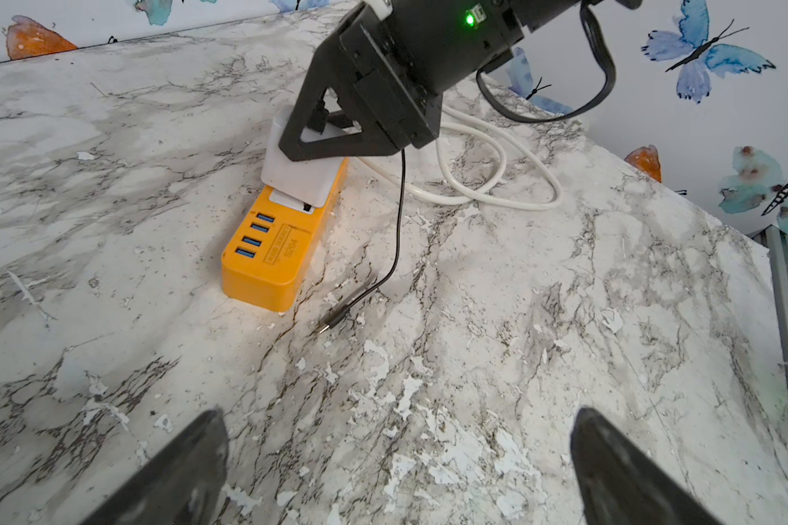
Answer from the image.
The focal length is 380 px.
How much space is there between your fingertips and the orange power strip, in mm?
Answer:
180 mm
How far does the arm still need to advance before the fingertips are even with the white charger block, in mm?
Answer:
175 mm
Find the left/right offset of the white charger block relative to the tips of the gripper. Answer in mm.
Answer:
left by 60 mm
